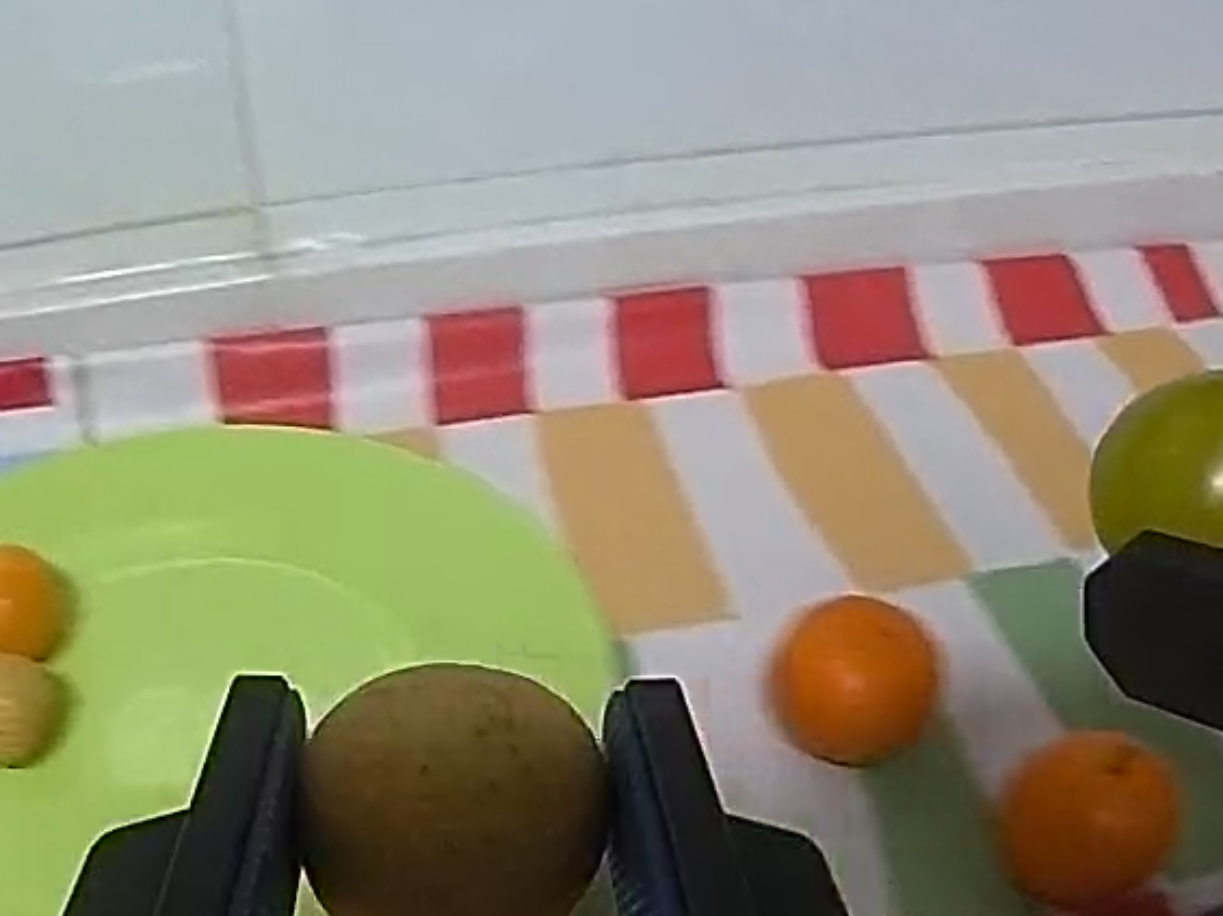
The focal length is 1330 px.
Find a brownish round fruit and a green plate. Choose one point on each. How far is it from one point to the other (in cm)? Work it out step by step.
Brownish round fruit: at (449, 800), depth ~ 10.6 cm
Green plate: at (221, 555), depth ~ 37.1 cm
Gap in the image plane ~ 6.7 cm
Depth gap = 37.1 - 10.6 = 26.5 cm
Total distance = sqrt(gap in the image plane**2 + depth gap**2) = sqrt(6.7**2 + 26.5**2) = 27.3 cm
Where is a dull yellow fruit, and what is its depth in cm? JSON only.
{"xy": [16, 702], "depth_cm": 30.4}
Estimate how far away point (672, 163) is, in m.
0.453
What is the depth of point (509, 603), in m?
0.335
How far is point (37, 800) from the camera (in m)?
0.300
